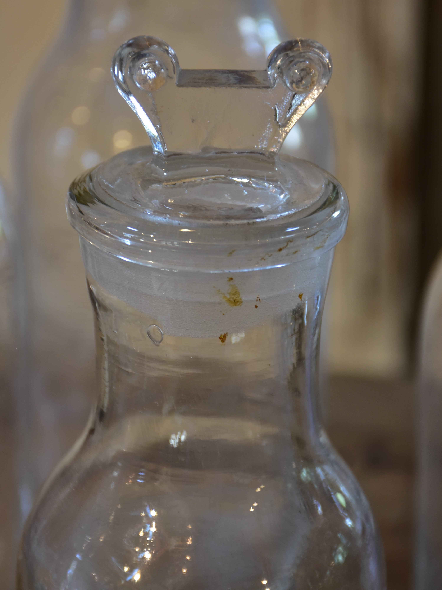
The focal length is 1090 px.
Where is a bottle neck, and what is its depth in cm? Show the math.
Location: (211, 365)
Opposite edges: (98, 362), (317, 369)
Span in pixels = sqrt((317 - 98)^2 + (369 - 362)^2) = 219 px
Physical span: about 4.6 cm
Distance from the camera = focal length * physical span / span in pixels = 1090 * 4.6 / 219 = 22.9 cm
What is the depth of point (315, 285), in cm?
23.2
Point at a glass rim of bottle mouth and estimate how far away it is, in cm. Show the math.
Location: (212, 237)
Opposite edges: (80, 235), (342, 235)
Span in pixels = 342 - 80 = 262 px
Physical span: about 5.2 cm
Distance from the camera = focal length * physical span / span in pixels = 1090 * 5.2 / 262 = 21.6 cm
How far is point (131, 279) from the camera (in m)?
0.225
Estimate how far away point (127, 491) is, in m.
0.231
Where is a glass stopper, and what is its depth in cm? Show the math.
Location: (220, 97)
Opposite edges: (124, 97), (324, 88)
Span in pixels = sqrt((324 - 124)^2 + (97 - 88)^2) = 200 px
Physical span: about 4.3 cm
Distance from the camera = focal length * physical span / span in pixels = 1090 * 4.3 / 200 = 23.4 cm
